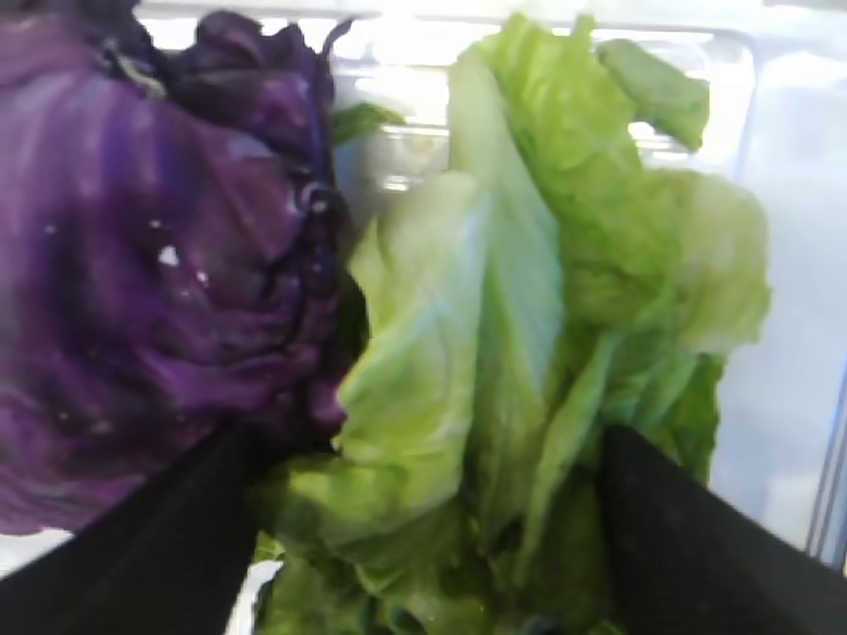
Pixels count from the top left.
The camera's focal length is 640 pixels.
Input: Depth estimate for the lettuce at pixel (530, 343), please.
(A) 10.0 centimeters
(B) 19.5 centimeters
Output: (A)
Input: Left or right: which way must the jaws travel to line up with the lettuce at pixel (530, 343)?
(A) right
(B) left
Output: (A)
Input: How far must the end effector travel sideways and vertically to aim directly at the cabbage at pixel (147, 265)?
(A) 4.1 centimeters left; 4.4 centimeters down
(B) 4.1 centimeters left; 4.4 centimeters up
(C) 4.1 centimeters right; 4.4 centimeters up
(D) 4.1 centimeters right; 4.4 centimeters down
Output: (B)
